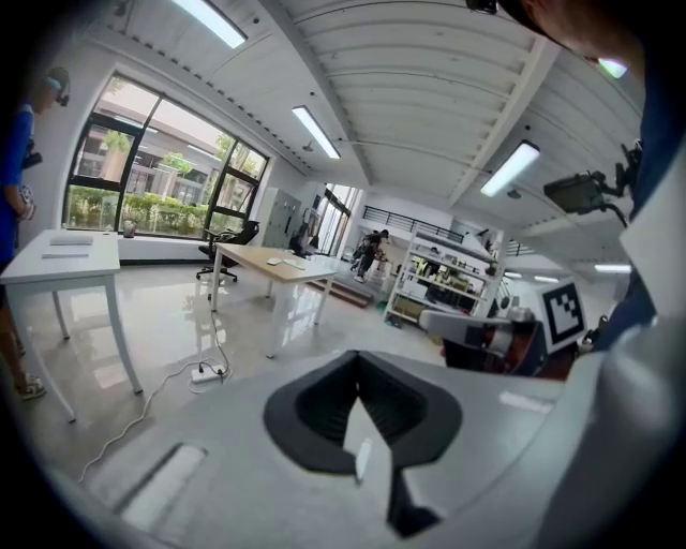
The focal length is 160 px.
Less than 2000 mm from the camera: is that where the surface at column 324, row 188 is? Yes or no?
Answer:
no
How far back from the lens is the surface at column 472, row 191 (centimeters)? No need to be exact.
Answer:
234 cm
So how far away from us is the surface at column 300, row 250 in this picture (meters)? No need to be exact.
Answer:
4.55 m
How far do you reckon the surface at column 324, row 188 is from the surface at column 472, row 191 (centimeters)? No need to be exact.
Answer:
413 cm
